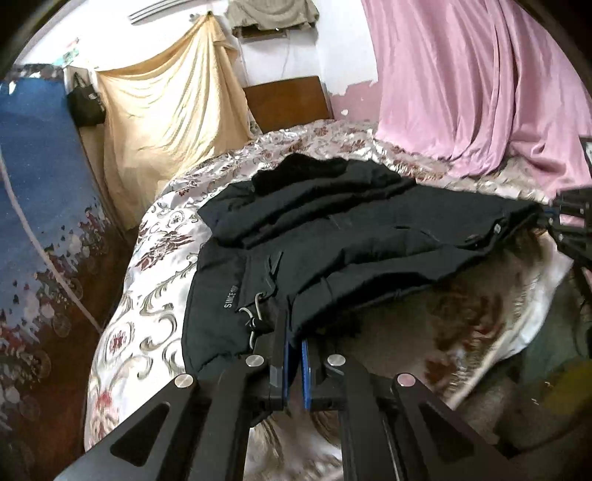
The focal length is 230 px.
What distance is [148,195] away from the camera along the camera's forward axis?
1.216 metres

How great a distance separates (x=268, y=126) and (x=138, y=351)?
6.542 ft

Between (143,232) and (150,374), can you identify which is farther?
(143,232)

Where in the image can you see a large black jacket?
[333,229]

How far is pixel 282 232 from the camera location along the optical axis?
1.035 ft

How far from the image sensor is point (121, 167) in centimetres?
108.6

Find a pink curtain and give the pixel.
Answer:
(481,81)

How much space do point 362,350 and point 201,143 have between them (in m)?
1.550

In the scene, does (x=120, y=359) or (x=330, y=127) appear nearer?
(x=120, y=359)

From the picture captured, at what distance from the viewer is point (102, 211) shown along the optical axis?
963mm

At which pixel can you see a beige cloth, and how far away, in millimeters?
(167,122), 1207 millimeters

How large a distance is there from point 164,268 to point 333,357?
39.3 centimetres

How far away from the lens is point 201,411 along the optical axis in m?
0.059

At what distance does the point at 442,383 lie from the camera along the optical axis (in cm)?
14.9

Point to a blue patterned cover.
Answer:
(33, 185)

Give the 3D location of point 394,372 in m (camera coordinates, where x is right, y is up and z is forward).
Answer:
(0.085, -0.095, 0.161)

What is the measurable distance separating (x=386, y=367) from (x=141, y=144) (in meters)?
1.689

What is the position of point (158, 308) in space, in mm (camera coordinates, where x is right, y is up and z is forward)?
(-196, -74, 288)

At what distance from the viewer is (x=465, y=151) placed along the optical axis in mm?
613

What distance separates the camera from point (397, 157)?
72.2 cm

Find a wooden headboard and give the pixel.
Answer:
(289, 104)

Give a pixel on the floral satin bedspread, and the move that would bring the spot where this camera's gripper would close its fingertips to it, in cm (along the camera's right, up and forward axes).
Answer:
(148, 296), offset (-23.5, -2.7, 18.5)

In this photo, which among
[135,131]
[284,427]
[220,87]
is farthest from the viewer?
[220,87]
